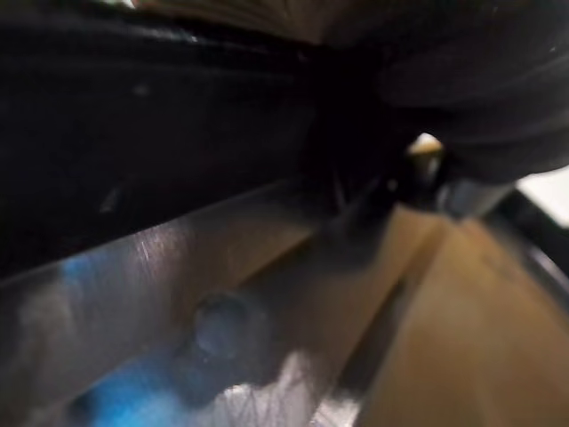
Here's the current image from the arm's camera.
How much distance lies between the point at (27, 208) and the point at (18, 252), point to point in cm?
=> 0.9 cm.
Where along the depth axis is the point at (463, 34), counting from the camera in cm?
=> 4.8 cm.
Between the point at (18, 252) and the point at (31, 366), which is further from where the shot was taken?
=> The point at (31, 366).
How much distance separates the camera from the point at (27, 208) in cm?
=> 5.6 cm.
